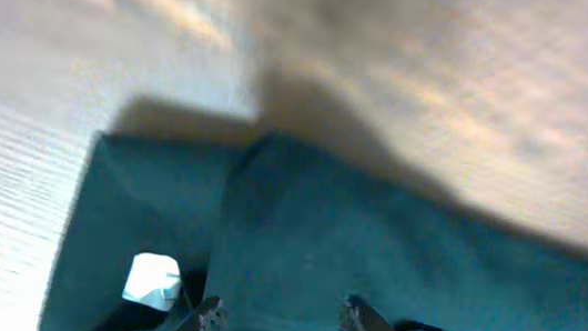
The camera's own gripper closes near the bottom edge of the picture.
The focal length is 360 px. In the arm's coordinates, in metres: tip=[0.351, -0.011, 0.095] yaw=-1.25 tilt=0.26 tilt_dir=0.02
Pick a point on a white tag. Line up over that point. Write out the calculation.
White tag: pixel (152, 288)
Where the gripper would land: (271, 241)
Error right in the image: about -0.063 m
Error up in the image: about -0.042 m
Image right, in the arm's axes = (cos(yaw), sin(yaw)) = (cos(-1.25), sin(-1.25)) = (0.315, -0.949)
Image up, in the arm's axes = (-sin(yaw), cos(yaw)) = (0.949, 0.315)
Move = error right * image right + error up * image up = -0.063 * (0.315, -0.949) + (-0.042) * (0.949, 0.315) = (-0.060, 0.047) m
New position = tip + move = (0.351, -0.011) + (-0.060, 0.047) = (0.291, 0.036) m
Length of the move = sqrt((-0.060)^2 + 0.047^2) = 0.076 m
Already lined up (within 0.02 m)? 0.076 >= 0.02, so no
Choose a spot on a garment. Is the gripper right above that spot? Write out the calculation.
Garment: pixel (305, 234)
Where the gripper would land: (271, 241)
Error right in the image: about 0.014 m
Error up in the image: about 0.002 m
Image right, in the arm's axes = (cos(yaw), sin(yaw)) = (cos(-1.25), sin(-1.25)) = (0.315, -0.949)
Image up, in the arm's axes = (-sin(yaw), cos(yaw)) = (0.949, 0.315)
Move = error right * image right + error up * image up = 0.014 * (0.315, -0.949) + 0.002 * (0.949, 0.315) = (0.006, -0.013) m
New position = tip + move = (0.351, -0.011) + (0.006, -0.013) = (0.357, -0.024) m
Length of the move = sqrt(0.006^2 + (-0.013)^2) = 0.014 m
Lined up (within 0.02 m)? 0.014 < 0.02, so yes
